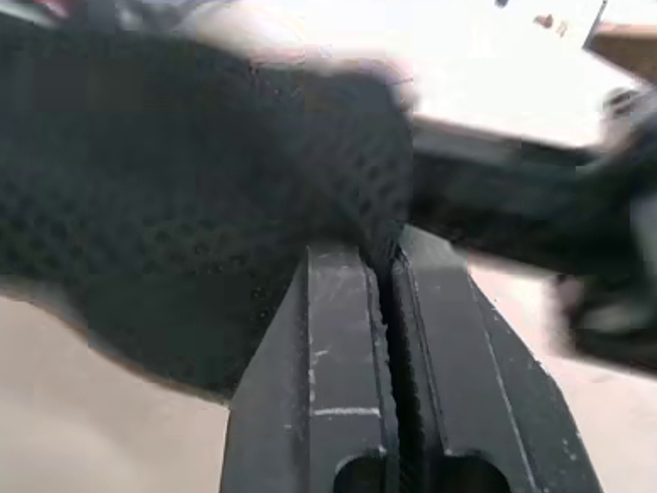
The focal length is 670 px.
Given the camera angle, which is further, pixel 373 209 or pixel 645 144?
pixel 645 144

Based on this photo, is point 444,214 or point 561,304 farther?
point 561,304

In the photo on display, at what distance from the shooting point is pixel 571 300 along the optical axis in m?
0.130

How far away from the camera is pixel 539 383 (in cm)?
6.4

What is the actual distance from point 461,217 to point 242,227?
0.104 feet

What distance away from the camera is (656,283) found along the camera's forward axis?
121 millimetres

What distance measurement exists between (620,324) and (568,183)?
4.0 cm

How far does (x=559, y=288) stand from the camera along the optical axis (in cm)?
13.1

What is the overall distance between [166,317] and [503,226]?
0.052 meters

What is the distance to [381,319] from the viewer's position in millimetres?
71

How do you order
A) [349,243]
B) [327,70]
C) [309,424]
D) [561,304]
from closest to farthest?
[309,424]
[349,243]
[327,70]
[561,304]

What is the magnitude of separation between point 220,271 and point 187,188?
0.54 inches

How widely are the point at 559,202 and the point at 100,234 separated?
0.225 feet

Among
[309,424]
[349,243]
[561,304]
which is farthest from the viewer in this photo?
[561,304]

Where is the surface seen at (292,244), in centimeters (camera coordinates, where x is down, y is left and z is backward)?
(0.0, 0.5, -9.6)

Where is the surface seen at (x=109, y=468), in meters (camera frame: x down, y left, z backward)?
(0.051, 0.050, -0.155)

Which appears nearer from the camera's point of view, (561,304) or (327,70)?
(327,70)

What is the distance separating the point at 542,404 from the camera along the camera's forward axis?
0.062 m

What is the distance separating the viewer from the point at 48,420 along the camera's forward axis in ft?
0.520

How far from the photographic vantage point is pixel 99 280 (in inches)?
4.03

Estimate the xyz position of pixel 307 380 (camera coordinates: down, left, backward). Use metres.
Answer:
(0.013, 0.002, -0.064)

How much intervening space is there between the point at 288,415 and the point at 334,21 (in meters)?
0.426

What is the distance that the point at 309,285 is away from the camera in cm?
7.5
